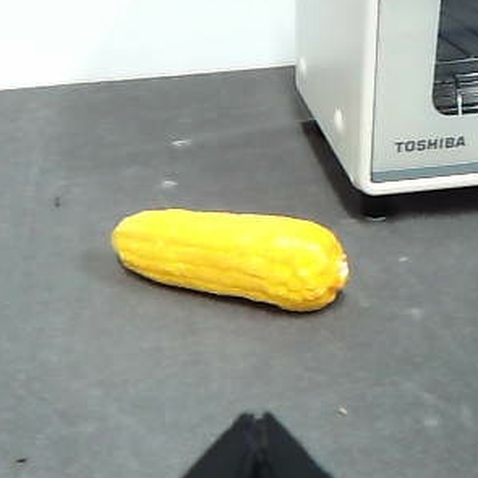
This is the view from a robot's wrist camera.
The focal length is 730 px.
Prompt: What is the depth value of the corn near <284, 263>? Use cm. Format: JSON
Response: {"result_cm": 35.3}

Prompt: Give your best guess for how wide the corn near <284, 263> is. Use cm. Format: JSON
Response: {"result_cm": 4.1}

